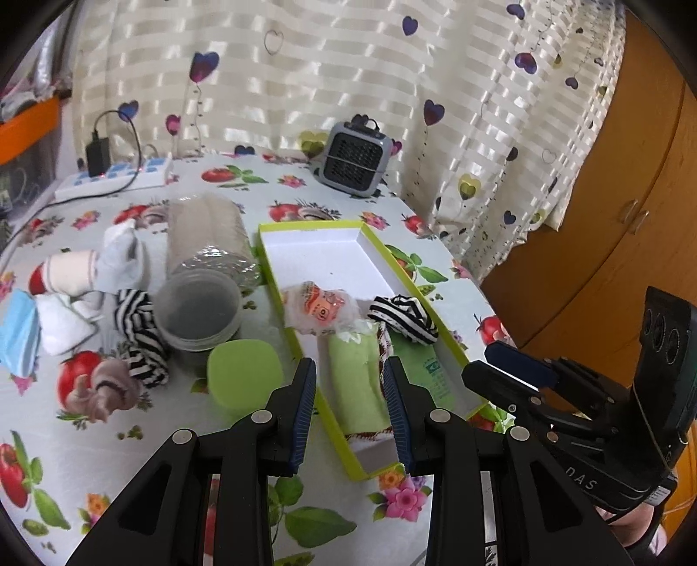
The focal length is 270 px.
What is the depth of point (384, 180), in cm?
62.8
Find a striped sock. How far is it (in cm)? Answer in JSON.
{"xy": [403, 316], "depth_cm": 24.4}
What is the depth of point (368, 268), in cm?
35.1
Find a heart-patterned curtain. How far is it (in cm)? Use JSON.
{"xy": [349, 79], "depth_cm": 42.4}
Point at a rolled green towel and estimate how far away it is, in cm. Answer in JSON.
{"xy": [355, 383], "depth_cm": 20.0}
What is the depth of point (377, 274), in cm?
35.0
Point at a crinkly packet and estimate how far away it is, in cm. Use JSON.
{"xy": [320, 307], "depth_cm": 23.1}
